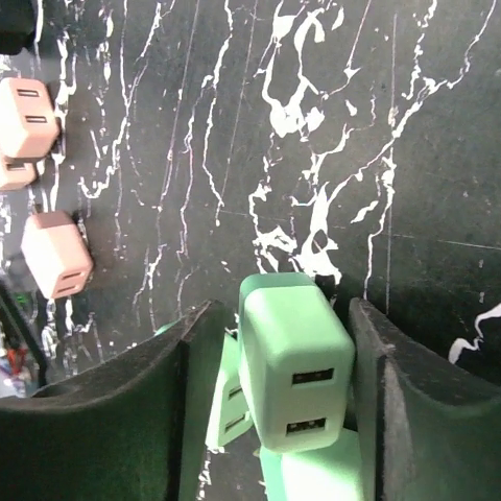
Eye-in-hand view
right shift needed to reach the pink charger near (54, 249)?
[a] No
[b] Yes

a

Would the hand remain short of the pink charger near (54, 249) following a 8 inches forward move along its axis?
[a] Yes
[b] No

b

